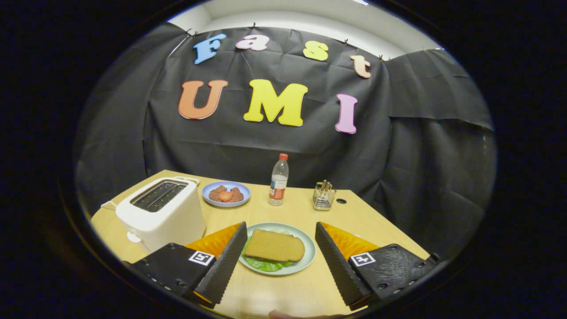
How far away does the surface at 365,176 sit from the point where this was shot? Measure in centimeters. Maybe 93 cm.
Let me know the depth of the surface at 244,107. Measure in centimeters. 73 cm or so.
Locate a wooden table and estimate the distance from the camera (centimeters). Not visible? Then just say "n/a". 292,208, 54 cm
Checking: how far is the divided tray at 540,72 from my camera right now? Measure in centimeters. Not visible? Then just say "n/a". n/a
Can the camera see the leafy greens right now? (yes/no) yes
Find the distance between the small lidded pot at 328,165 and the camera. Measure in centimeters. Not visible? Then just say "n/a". n/a
Give a pixel on a blue plate, and its distance along the optical axis in centimeters. Not visible? Then just say "n/a". 225,193, 51 cm
